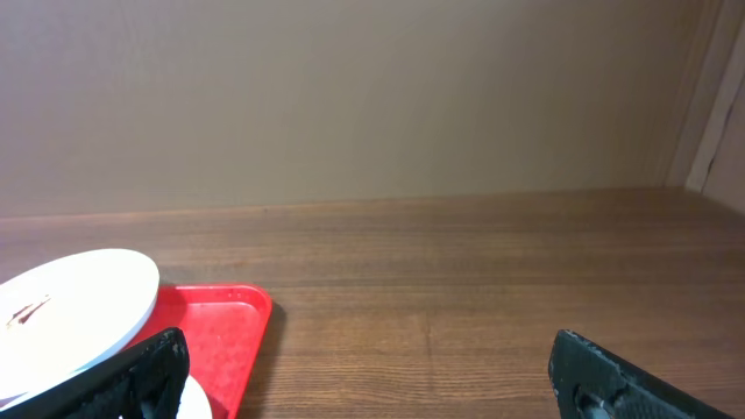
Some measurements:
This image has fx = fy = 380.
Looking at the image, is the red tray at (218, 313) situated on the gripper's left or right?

In this image, the red tray sits on the gripper's left.

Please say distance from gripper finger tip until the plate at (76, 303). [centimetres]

The gap from the gripper tips to the plate at (76, 303) is around 43.3 cm.

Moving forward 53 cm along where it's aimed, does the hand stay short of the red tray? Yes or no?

No.

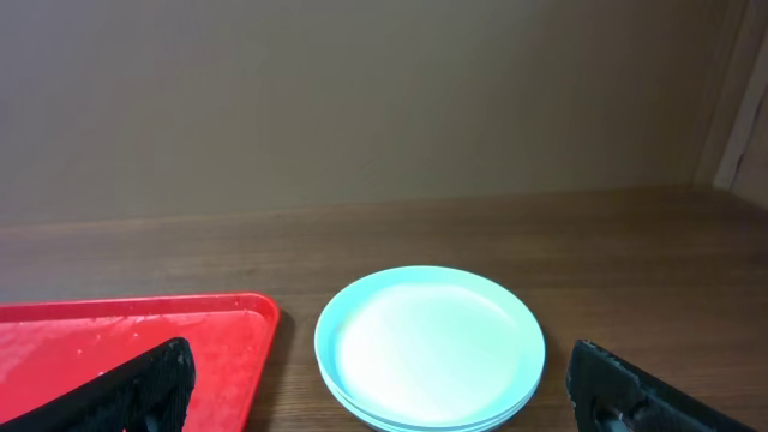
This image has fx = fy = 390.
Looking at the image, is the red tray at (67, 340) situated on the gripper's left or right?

In this image, the red tray sits on the gripper's left.

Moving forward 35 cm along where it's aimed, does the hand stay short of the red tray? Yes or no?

No.

